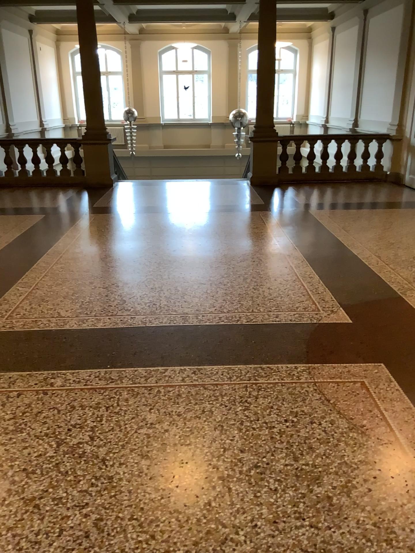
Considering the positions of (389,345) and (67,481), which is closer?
(67,481)

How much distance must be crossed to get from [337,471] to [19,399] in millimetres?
1662

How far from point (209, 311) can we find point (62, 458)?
5.60ft

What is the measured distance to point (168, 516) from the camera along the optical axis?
177cm

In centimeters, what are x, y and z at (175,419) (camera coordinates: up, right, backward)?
(-75, -16, -233)

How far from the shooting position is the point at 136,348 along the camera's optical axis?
3004mm

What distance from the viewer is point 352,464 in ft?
6.61

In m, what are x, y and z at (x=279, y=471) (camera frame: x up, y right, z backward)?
(-0.86, 0.31, -1.98)

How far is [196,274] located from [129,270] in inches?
26.1

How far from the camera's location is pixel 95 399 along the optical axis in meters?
2.48

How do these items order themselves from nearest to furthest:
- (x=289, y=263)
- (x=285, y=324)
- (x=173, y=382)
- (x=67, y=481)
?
(x=67, y=481) → (x=173, y=382) → (x=285, y=324) → (x=289, y=263)

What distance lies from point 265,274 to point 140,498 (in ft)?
8.89

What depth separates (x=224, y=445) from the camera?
214 cm

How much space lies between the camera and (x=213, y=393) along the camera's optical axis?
254cm

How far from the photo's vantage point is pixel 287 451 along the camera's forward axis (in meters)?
2.09

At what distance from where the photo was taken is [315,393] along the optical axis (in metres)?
2.52

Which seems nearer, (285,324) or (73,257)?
(285,324)

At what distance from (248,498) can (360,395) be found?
3.15 feet

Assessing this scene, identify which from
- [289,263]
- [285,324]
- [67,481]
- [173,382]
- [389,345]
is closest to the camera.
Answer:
[67,481]

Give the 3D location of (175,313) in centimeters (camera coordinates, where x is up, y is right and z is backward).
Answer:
(-33, -24, -351)

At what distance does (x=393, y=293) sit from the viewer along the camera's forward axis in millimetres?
3814

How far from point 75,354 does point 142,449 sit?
1.02 metres
